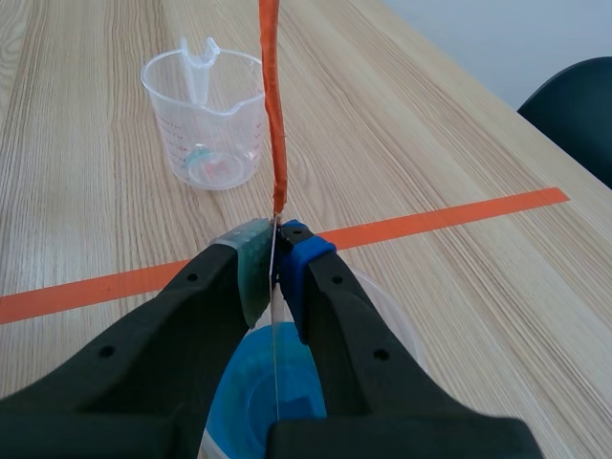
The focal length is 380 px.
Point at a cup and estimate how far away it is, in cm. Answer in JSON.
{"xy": [209, 117], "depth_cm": 23.9}
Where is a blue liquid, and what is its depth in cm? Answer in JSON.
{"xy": [261, 403], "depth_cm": 18.1}
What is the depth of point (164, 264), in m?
0.261
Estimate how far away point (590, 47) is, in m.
0.795
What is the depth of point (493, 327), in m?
0.262
